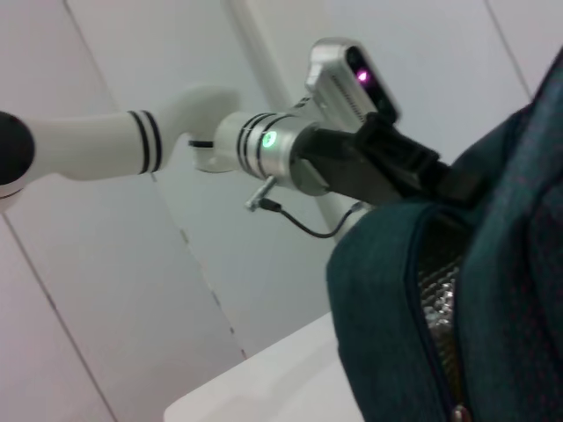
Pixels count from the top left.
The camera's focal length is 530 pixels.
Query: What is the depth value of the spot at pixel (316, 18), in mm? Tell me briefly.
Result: In camera coordinates, the spot at pixel (316, 18) has a depth of 1017 mm.
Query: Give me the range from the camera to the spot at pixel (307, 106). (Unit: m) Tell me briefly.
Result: The z-distance from the camera to the spot at pixel (307, 106) is 0.457 m.
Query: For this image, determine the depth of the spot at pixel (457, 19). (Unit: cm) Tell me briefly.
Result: Seen from the camera, the spot at pixel (457, 19) lies at a depth of 71.4 cm.
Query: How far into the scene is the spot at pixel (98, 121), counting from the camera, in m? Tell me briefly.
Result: The camera sees the spot at pixel (98, 121) at a depth of 0.497 m.
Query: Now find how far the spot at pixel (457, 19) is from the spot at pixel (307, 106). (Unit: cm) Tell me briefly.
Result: From the spot at pixel (307, 106) to the spot at pixel (457, 19) it is 37.0 cm.
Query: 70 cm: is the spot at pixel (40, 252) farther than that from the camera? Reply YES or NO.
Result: YES
